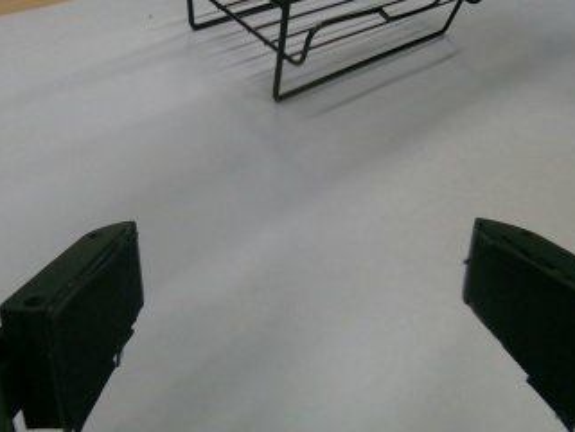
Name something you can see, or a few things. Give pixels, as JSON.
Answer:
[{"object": "rack", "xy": [313, 36]}]

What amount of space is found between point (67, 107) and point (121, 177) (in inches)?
2.80

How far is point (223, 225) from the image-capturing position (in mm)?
198

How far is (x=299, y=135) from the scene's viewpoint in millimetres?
247

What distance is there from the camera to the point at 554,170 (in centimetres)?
26.2

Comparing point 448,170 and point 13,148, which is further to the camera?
point 448,170

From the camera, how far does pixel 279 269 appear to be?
0.616ft

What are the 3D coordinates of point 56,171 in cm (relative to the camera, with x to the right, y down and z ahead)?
(-12.5, -2.4, 20.2)

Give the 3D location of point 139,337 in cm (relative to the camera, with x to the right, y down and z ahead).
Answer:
(-6.2, 5.0, 15.8)

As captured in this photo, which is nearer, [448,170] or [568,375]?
[568,375]

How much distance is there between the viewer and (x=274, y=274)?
0.186m

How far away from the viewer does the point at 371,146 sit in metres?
0.251

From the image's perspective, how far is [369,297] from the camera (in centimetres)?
18.6

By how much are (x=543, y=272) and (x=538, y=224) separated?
0.184 m

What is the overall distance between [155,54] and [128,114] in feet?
0.225

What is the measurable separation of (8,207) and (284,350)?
5.98 inches

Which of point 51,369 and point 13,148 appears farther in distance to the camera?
point 13,148

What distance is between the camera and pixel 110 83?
25.2cm
